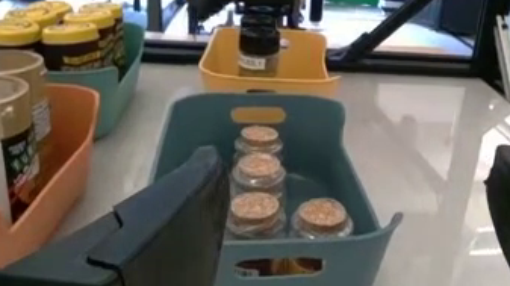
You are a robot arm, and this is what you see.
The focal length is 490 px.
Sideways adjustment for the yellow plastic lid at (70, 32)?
9.4 in to the left
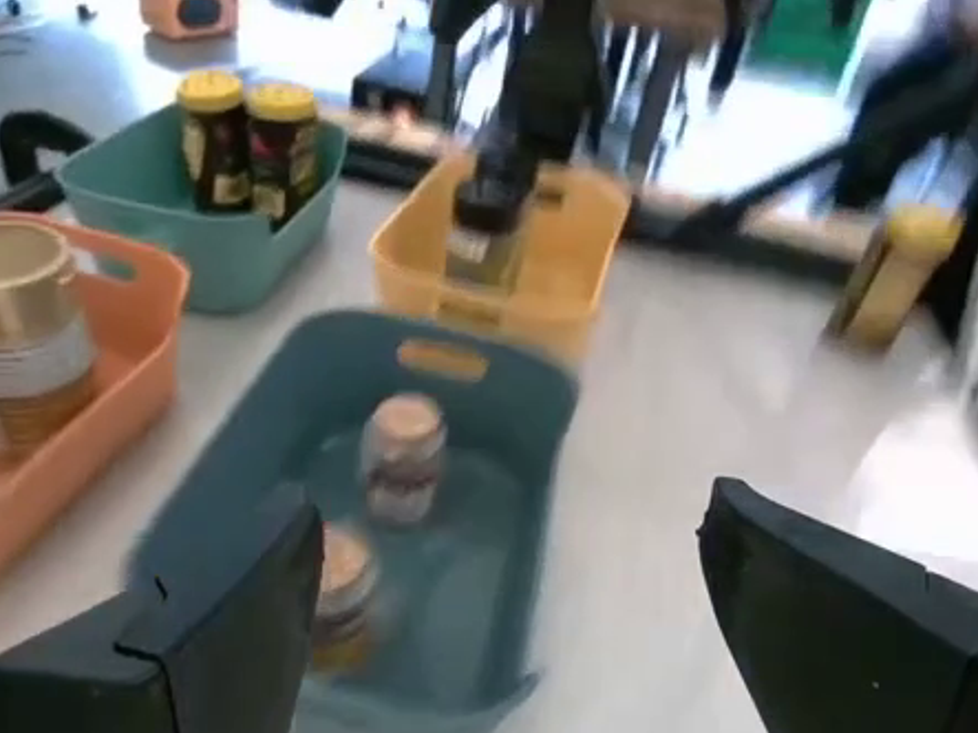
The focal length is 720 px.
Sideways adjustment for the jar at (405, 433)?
1.1 in to the left
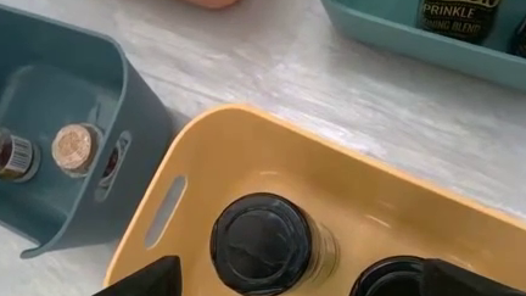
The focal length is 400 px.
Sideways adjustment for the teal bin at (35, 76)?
8.5 in to the left
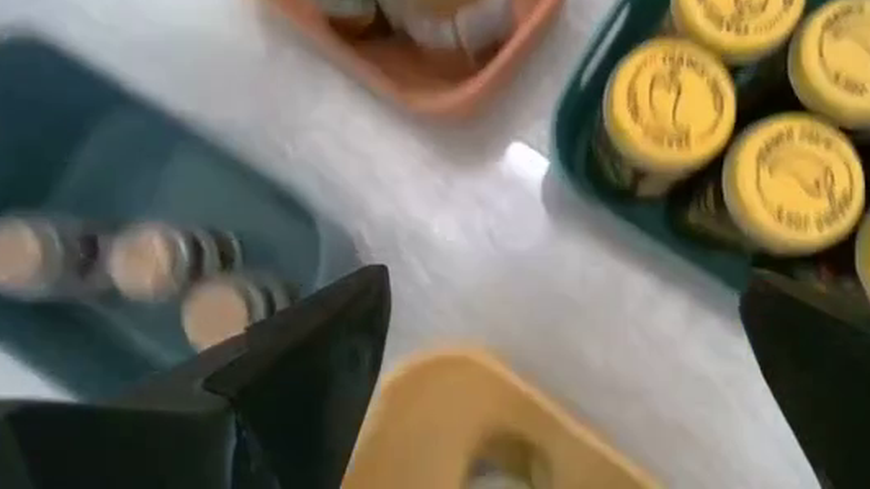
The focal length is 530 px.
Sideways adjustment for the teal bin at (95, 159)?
10.1 in to the left
